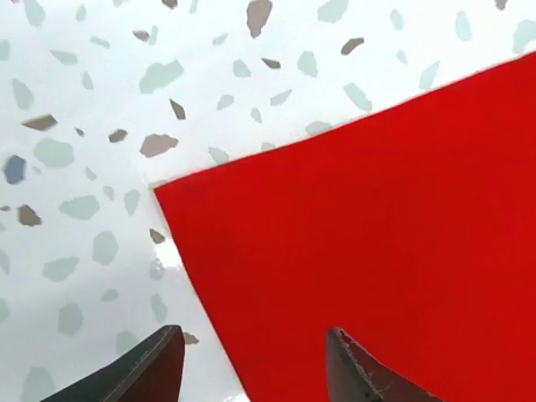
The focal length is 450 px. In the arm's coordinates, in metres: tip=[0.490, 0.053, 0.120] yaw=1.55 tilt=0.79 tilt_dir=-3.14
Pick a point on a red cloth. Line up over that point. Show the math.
Red cloth: pixel (456, 228)
Spot straight below the gripper: (263, 295)
Error right in the picture ≈ 0.109 m
Error up in the picture ≈ 0.039 m
Picture right, in the arm's axes = (cos(yaw), sin(yaw)) = (cos(1.55), sin(1.55)) = (0.021, 1.000)
Picture up, in the arm's axes = (-sin(yaw), cos(yaw)) = (-1.000, 0.021)
Move = error right × picture right + error up × picture up = 0.109 × (0.021, 1.000) + 0.039 × (-1.000, 0.021) = (-0.037, 0.110) m
Target = tip + move = (0.490, 0.053) + (-0.037, 0.110) = (0.453, 0.163) m
Length of the move = √((-0.037)² + 0.110²) = 0.116 m
Lined up before moving (within 0.02 m)? 0.116 ≥ 0.02, so no
